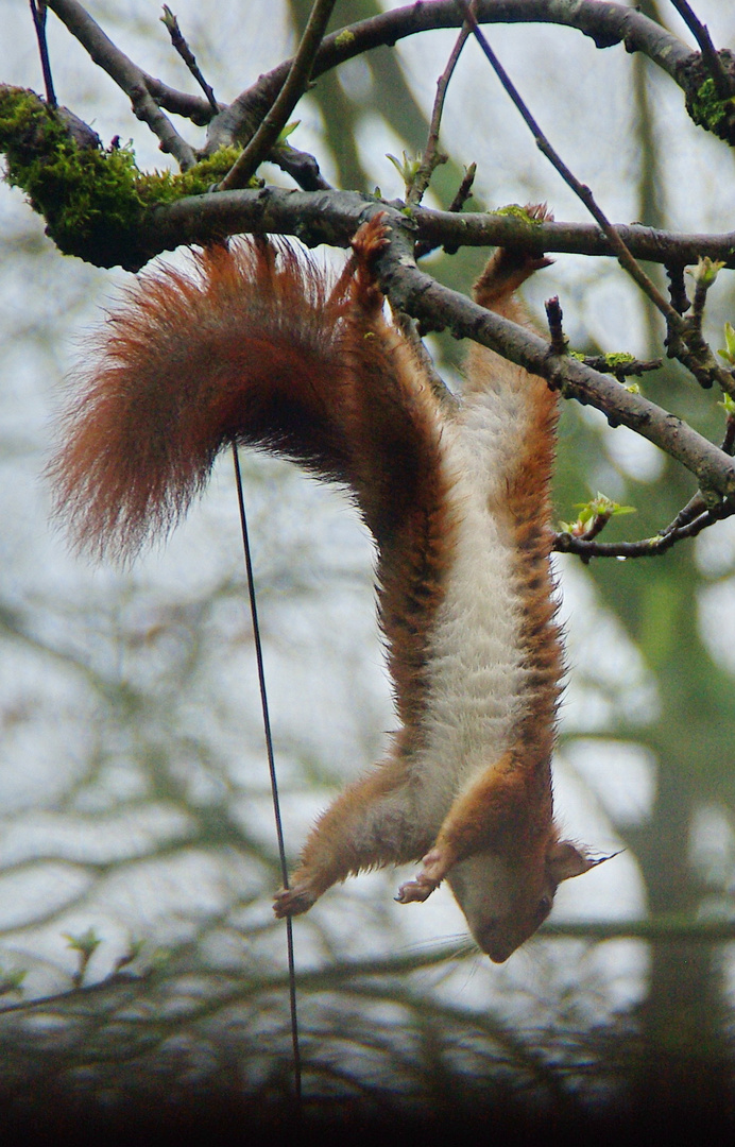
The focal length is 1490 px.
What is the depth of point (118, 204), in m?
0.561
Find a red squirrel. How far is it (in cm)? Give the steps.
Position in the image: (417, 518)
Edges: (205, 249), (549, 908)
Span in pixels = √((549 - 205)² + (908 - 249)²) = 743 px
Physical span ≈ 28.7 cm
Distance = focal length × physical span / span in pixels = 1490 × 28.7 / 743 = 57.6 cm
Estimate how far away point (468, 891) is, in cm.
59.8
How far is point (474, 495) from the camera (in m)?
0.596
